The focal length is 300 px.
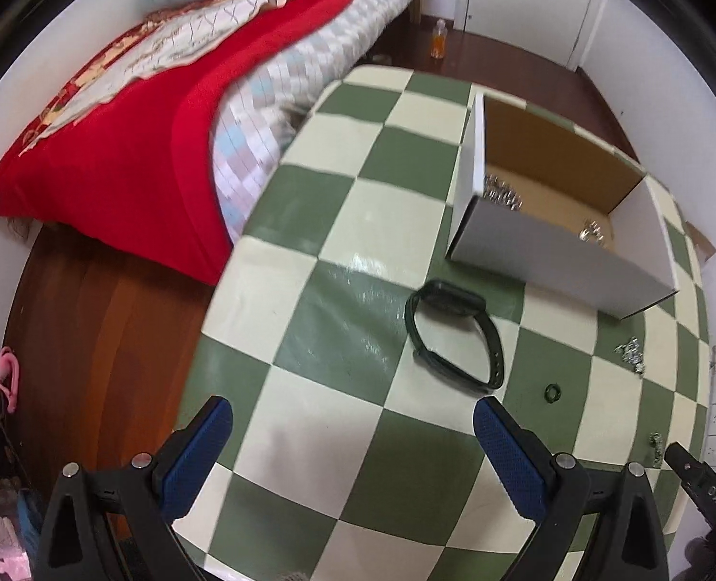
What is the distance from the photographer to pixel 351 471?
154mm

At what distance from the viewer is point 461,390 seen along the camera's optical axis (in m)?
0.170

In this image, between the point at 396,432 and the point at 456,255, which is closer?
the point at 396,432

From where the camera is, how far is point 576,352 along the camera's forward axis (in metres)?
0.173

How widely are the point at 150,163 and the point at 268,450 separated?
0.333 m

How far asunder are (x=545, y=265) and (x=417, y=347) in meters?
0.103

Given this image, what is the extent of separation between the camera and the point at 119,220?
38.8 centimetres

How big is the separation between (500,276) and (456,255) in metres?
0.037

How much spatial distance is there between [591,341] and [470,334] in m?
0.111

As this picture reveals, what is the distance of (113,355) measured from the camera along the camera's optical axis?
62.8 cm

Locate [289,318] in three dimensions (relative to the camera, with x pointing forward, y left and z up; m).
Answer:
(0.191, 0.046, -0.018)

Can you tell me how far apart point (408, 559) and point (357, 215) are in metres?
0.249

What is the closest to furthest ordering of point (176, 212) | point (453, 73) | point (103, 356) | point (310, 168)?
point (310, 168) < point (176, 212) < point (103, 356) < point (453, 73)

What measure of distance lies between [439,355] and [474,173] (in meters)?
0.106

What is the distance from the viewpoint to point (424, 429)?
16.2 centimetres

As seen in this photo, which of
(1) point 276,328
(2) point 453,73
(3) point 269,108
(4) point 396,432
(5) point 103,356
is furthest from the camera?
(2) point 453,73

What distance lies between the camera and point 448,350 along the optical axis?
179 millimetres

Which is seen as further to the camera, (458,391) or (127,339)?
(127,339)

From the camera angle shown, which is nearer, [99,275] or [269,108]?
[269,108]

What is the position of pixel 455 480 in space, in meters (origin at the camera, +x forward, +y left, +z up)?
(0.148, -0.062, -0.118)

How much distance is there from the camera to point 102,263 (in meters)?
0.741

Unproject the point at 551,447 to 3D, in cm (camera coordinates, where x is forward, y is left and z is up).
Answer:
(15.0, -13.7, -10.6)

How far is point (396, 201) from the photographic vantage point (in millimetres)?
222
